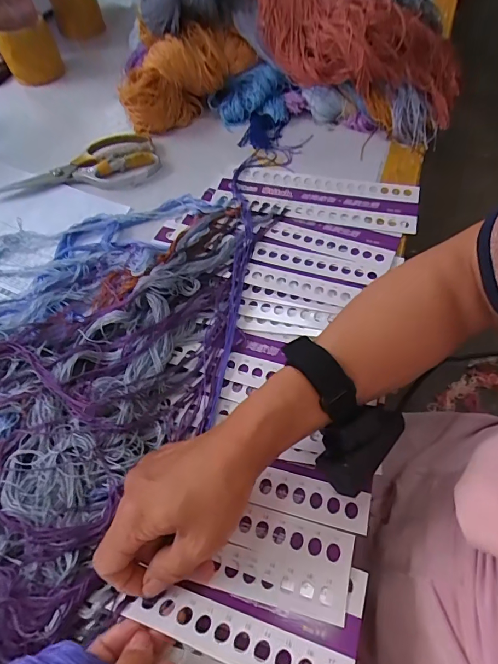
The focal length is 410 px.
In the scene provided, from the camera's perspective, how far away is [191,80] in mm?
588

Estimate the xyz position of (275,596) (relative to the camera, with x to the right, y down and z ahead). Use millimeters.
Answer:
(18, 179, 280)

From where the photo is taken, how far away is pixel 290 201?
50.5cm

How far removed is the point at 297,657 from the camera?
249mm

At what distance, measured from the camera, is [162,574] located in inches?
10.36

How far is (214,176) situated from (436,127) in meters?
0.308

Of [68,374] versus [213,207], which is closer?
[68,374]

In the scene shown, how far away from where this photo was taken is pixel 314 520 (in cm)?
31.1

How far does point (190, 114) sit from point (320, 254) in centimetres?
33.2

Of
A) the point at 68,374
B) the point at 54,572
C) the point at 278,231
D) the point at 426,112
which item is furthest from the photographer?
the point at 426,112

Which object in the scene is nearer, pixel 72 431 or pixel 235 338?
pixel 72 431

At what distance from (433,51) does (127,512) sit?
65.9cm

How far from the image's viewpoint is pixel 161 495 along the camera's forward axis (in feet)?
0.830

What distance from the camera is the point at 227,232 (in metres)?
0.486

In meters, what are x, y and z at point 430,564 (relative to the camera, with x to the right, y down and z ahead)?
(0.137, 0.175, 0.312)

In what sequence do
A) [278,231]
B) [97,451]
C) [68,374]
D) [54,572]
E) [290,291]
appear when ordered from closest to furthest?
[54,572] < [97,451] < [68,374] < [290,291] < [278,231]

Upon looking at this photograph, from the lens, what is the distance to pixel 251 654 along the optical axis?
24.9 centimetres

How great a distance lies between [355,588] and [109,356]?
277 millimetres

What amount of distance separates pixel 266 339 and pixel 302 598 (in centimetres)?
21.3

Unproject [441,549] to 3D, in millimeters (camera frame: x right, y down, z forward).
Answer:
(146, 165, 315)

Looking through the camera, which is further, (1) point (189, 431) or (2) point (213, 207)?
(2) point (213, 207)

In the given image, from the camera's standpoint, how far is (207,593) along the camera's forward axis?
0.932ft

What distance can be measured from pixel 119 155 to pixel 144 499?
0.470 meters
